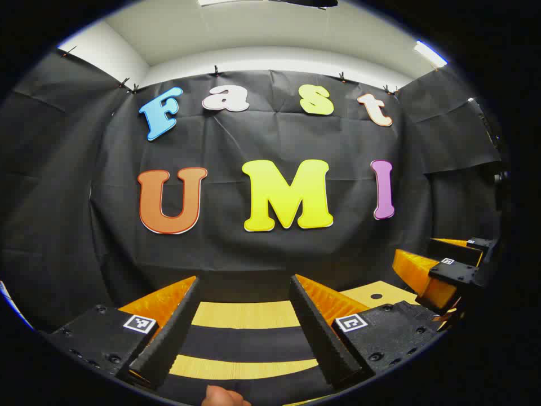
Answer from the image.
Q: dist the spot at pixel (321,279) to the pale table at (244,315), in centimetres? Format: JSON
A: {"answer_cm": 31.0}
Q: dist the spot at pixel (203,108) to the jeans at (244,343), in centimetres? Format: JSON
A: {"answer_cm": 88.9}
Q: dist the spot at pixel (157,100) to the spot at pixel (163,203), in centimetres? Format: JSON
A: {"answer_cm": 54.6}
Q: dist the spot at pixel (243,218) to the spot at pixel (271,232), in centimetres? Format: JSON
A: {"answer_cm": 10.0}
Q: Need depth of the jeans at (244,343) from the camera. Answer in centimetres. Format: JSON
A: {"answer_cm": 32.0}
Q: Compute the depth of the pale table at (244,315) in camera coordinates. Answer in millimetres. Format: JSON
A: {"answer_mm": 482}
